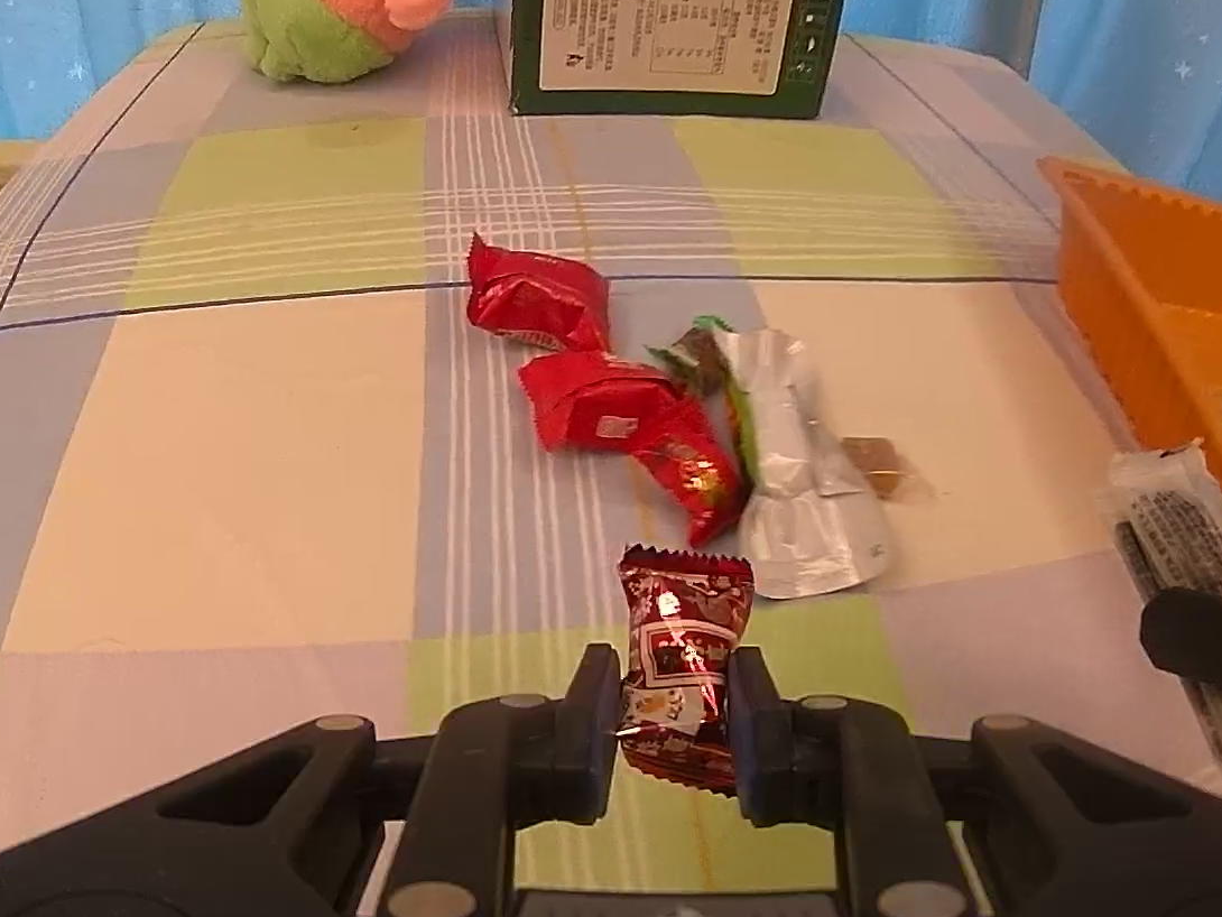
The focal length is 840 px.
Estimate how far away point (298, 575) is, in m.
0.24
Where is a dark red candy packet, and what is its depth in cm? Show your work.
Location: (546, 300)
Endpoints: (468, 279), (607, 317)
Apparent size = sqrt((607 - 468)^2 + (317 - 279)^2) = 144 px
Physical size ≈ 5.6 cm
Depth = focal length * physical size / apparent size = 840 * 5.6 / 144 = 32.7 cm
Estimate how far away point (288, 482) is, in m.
0.27
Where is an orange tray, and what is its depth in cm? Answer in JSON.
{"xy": [1219, 326], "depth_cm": 42.9}
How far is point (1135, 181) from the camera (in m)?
0.40
